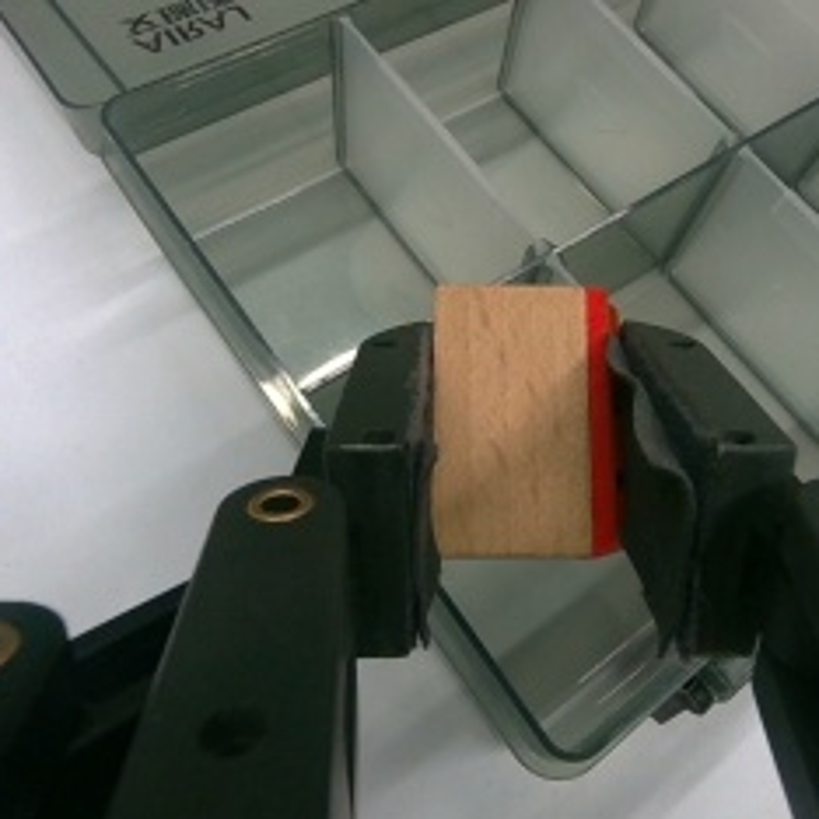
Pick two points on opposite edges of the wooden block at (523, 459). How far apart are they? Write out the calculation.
True size: about 3.2 cm
Endpoints: (523, 288), (523, 554)
Size in the image = 554 - 288 = 266 px
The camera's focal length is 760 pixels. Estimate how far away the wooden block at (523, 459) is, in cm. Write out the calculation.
Distance = focal length * true size / size in the image = 760 * 3.2 / 266 = 9.1 cm
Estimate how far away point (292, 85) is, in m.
0.152
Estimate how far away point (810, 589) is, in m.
0.064
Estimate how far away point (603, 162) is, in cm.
17.6
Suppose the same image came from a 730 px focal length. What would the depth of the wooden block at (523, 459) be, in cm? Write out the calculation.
Distance = focal length * true size / size in the image = 730 * 3.2 / 266 = 8.8 cm
